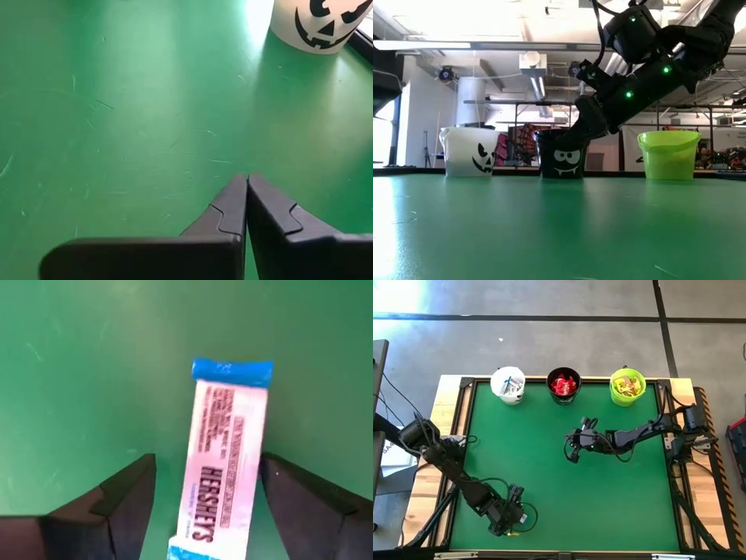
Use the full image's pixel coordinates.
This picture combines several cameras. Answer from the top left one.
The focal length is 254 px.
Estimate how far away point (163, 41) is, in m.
0.290
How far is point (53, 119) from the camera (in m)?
0.193
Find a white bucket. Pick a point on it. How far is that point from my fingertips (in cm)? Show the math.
Where the fingertips would meet: at (249, 183), depth: about 10.9 cm
White bucket: at (321, 24), depth: about 30.3 cm
Forward = object depth - fingertip depth = 30.3 - 10.9 = 19.4 cm
Right of the fingertips: about 10.6 cm
Down from the fingertips: about -15.8 cm
Distance = sqrt(forward^2 + right^2 + down^2) = sqrt(19.4^2 + 10.6^2 + (-15.8)^2) = 27.2 cm
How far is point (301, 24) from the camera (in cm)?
31.2
